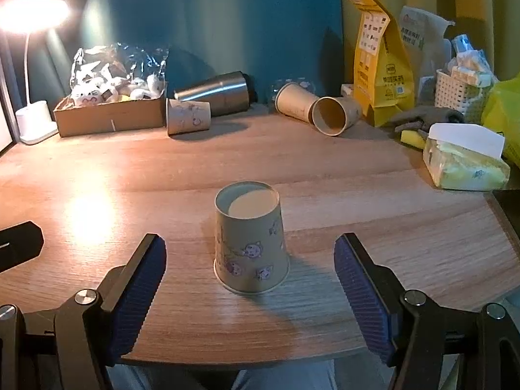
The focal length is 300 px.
Q: If objects in the photo were listed from top to bottom, which of the paper cup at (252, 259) or the lamp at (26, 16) would come later?
A: the paper cup
Q: If a level laser beam moves downward across the image from its top, which of the lamp or the paper cup does it cross first?
A: the lamp
Q: In a list sorted by decreasing x-coordinate, would an object exactly at the image centre come after or before the lamp?
A: before
Q: With sorted(objs, key=lambda o: -o.x), would the lamp appear before or after a detection at the image's centre column?
A: after
Q: A puck slides from the cardboard box at (123, 115) horizontally toward the right border of the image. Will it go over the image's central vertical line?
A: yes
Q: Suppose the lamp and the paper cup traded spots. Would the lamp then be nearer the camera than the paper cup?
A: yes
